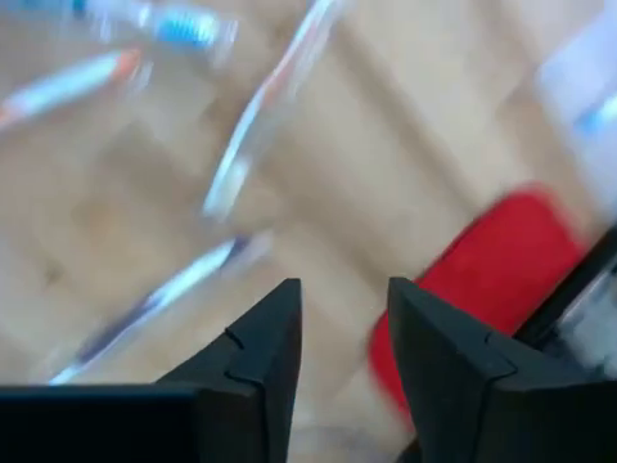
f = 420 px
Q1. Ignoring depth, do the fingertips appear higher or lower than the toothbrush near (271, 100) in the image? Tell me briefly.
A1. The fingertips are lower in the image.

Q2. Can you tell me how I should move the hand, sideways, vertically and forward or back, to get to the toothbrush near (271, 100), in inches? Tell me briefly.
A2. Estimate: 1 inch left, 2 inches up and 6 inches forward.

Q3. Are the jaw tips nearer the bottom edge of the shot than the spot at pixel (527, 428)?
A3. No.

